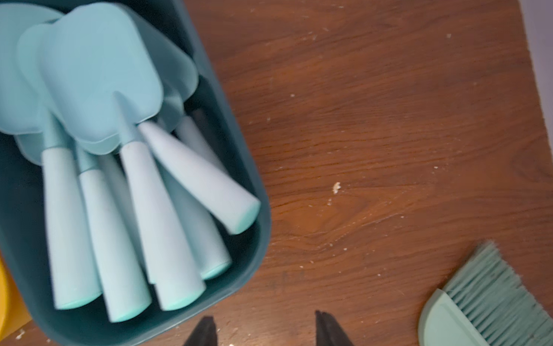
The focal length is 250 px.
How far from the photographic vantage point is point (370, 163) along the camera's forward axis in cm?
26.8

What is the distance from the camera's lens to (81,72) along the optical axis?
0.585 ft

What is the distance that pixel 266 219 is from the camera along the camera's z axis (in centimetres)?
17.7

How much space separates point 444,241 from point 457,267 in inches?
1.06

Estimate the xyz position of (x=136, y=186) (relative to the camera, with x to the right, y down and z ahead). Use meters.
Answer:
(-0.098, 0.009, 0.165)

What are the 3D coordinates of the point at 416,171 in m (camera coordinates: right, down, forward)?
(0.143, -0.001, 0.278)

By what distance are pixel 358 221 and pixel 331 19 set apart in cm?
20.0

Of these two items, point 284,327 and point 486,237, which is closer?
point 284,327

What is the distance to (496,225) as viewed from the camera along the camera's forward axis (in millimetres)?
285

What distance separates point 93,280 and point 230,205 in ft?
0.36

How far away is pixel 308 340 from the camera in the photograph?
23.3cm

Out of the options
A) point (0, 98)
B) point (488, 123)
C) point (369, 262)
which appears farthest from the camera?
point (488, 123)

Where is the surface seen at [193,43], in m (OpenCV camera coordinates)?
(-0.058, -0.084, 0.174)

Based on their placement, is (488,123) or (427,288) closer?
(427,288)

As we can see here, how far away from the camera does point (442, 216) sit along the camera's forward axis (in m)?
0.28

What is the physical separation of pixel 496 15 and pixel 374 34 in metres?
0.16

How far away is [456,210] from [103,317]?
337mm

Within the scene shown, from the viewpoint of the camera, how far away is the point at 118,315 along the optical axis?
154mm

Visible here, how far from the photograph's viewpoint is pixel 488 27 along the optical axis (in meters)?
0.32

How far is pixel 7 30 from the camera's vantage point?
0.562ft

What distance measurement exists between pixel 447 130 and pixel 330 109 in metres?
0.13

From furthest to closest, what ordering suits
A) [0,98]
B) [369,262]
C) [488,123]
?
[488,123], [369,262], [0,98]

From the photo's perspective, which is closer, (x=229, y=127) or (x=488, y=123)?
(x=229, y=127)
